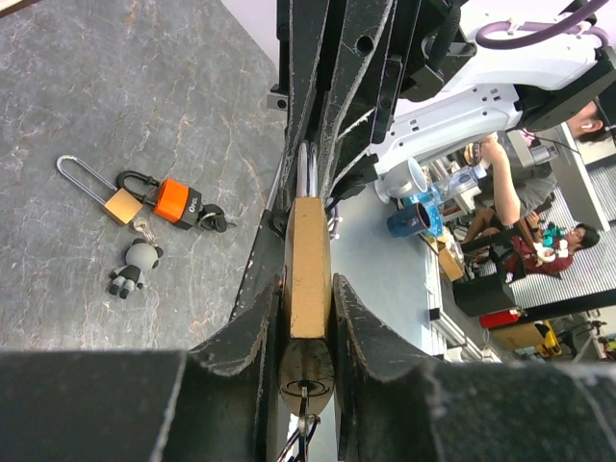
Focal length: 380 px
From this vantage point, how far off is point (x=158, y=213)?
Roughly 38.6 centimeters.
Point (x=321, y=400) and point (x=41, y=153): which of them is farther from the lens?
Point (x=41, y=153).
How far is point (x=125, y=192) from where the picture was taken?
Roughly 36.3 centimeters.
